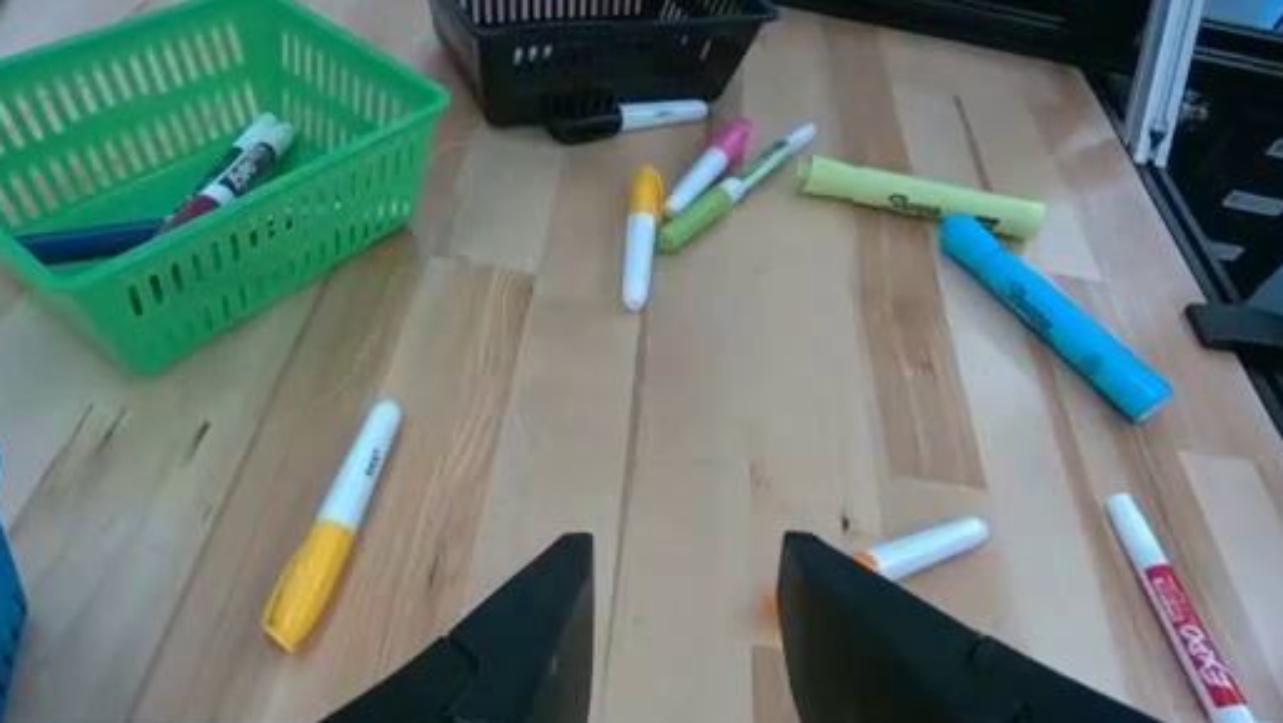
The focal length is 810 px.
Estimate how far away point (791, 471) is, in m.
0.286
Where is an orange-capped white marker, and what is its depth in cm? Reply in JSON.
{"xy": [649, 178], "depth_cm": 36.1}
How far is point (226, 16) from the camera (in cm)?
32.4
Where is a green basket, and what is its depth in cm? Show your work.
Pixel: (71, 138)
Edges: (112, 28), (274, 302)
Apparent size = sqrt((274 - 112)^2 + (302 - 28)^2) = 318 px
True size ≈ 11.9 cm
Distance from the camera = focal length * true size / apparent size = 810 * 11.9 / 318 = 30.3 cm
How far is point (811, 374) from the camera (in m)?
0.318
